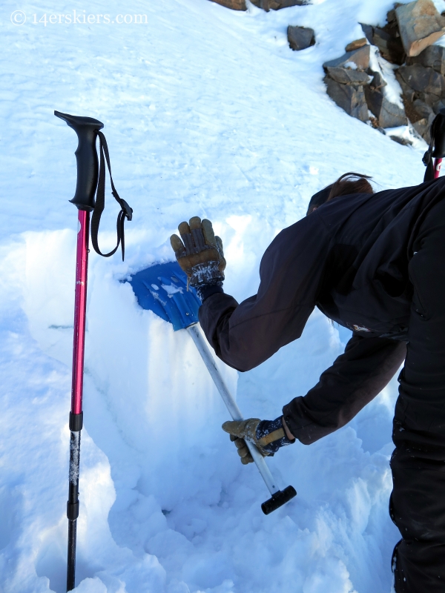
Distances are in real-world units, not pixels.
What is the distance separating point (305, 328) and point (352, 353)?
2.28 ft

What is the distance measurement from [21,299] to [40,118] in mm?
1774

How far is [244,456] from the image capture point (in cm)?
166

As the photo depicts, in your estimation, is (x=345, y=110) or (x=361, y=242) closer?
(x=361, y=242)

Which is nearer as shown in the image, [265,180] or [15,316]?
[15,316]

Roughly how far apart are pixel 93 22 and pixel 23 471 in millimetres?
5322

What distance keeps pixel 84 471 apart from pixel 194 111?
3670mm

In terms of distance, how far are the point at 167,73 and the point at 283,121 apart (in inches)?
58.8

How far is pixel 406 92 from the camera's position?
8.62 metres

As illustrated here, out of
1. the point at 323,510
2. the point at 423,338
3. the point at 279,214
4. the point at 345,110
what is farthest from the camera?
the point at 345,110

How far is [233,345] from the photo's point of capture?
3.89ft

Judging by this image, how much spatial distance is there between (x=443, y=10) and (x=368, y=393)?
33.8 ft

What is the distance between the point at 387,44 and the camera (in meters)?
8.80

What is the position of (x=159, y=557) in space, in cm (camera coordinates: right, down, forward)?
(-20, 85, 132)

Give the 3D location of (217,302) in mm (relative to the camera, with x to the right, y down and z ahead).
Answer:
(-16, 19, 1370)

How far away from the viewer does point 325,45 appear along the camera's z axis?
848cm

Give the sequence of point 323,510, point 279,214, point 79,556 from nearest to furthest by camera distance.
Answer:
point 79,556 → point 323,510 → point 279,214

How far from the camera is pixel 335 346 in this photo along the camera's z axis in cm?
211

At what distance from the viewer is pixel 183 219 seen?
2373 millimetres

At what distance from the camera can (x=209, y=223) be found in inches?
60.0

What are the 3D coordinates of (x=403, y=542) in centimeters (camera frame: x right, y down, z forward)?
(43, 58, 95)

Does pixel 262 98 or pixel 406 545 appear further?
pixel 262 98

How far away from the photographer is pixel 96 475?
1.21 meters
